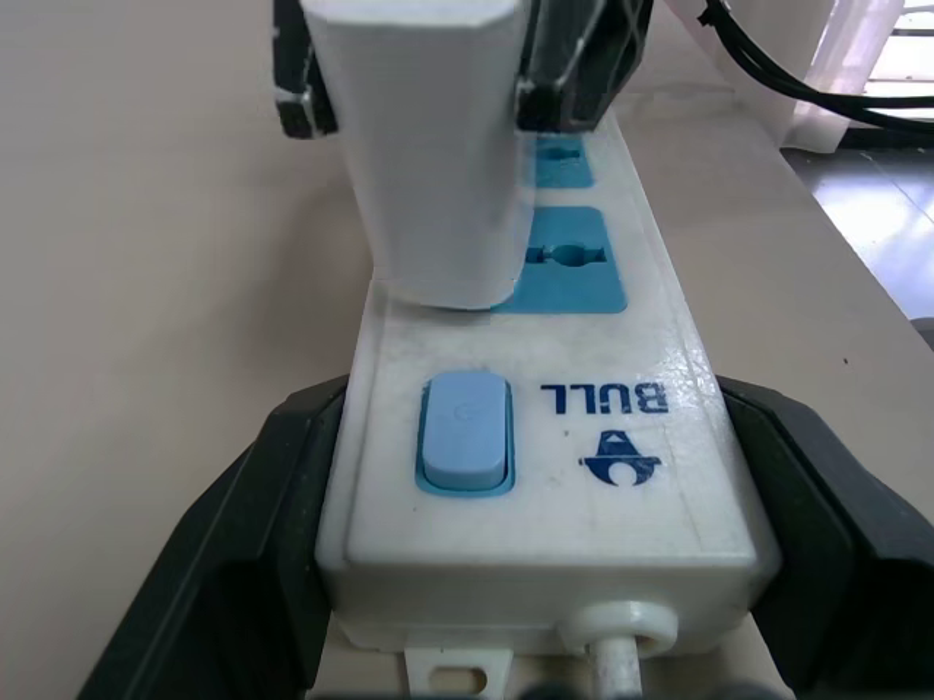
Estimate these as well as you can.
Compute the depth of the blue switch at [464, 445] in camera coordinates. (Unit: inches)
3.0 in.

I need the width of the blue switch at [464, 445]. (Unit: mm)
12 mm.

